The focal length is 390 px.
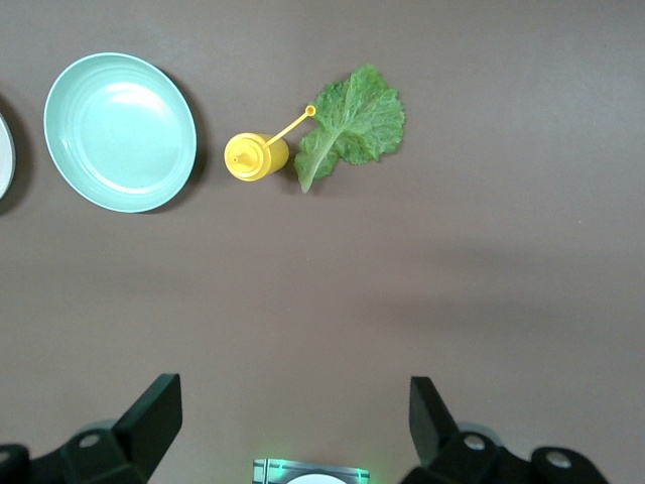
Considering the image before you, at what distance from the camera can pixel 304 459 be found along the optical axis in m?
0.66

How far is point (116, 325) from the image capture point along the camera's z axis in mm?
601

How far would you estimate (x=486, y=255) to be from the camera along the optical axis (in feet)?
1.81

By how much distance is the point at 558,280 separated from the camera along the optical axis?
558 millimetres

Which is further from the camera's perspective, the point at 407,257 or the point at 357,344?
the point at 357,344

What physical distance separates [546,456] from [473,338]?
20.69 inches

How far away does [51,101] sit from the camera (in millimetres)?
491

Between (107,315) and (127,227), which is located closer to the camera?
(127,227)

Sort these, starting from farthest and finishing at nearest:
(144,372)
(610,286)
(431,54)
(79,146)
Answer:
1. (144,372)
2. (610,286)
3. (79,146)
4. (431,54)

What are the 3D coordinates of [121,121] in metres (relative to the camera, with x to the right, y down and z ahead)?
(-0.271, -0.163, 0.515)

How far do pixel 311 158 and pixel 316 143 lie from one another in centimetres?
2.1

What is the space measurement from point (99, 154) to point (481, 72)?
0.52 meters

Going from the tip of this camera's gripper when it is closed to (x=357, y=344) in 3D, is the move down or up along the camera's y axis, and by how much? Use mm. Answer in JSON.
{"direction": "down", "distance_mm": 94}

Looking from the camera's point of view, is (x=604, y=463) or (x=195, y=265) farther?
(x=604, y=463)

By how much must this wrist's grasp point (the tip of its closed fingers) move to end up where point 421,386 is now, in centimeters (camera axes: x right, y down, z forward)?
(4.5, -0.9, -2.7)

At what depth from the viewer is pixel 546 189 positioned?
525 millimetres

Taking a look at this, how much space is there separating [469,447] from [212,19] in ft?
1.77

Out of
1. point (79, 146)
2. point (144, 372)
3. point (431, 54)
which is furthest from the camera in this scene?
point (144, 372)

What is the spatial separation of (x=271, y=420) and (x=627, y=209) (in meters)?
0.61

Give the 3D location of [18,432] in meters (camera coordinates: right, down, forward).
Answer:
(-0.521, 0.320, 0.659)

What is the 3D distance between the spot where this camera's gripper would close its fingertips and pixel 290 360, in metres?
0.46

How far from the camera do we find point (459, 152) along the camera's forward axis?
0.52 metres

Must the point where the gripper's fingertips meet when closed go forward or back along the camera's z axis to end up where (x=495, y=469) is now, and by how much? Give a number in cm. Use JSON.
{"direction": "back", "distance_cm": 6.8}

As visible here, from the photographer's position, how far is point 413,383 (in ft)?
0.47

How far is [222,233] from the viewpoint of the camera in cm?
55.7

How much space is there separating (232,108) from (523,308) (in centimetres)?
50.0

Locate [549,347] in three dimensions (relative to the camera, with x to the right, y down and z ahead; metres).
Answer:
(0.341, 0.157, 0.587)
